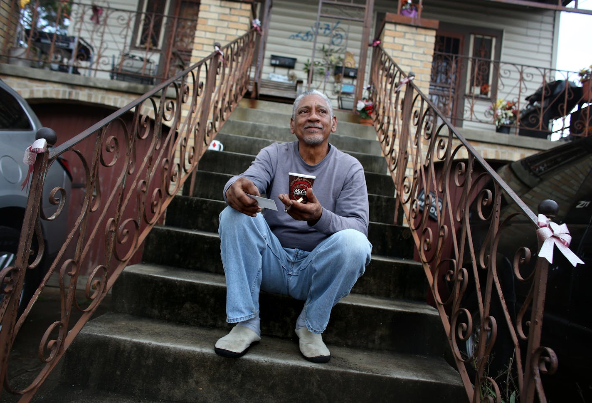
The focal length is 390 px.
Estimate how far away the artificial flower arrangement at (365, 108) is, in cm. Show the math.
Edge pixels: (364, 97), (364, 118)
Actual size ~ 23.7 cm
Apparent size = 118 - 97 = 21 px
Depth = focal length * actual size / apparent size = 390 * 23.7 / 21 = 440.1 cm
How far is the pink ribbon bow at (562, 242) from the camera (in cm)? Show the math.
Edge pixels: (539, 213), (584, 263)
Actual size ~ 22.1 cm
Apparent size = sqrt((584 - 539)**2 + (263 - 213)**2) = 67 px
Depth = focal length * actual size / apparent size = 390 * 22.1 / 67 = 128.6 cm
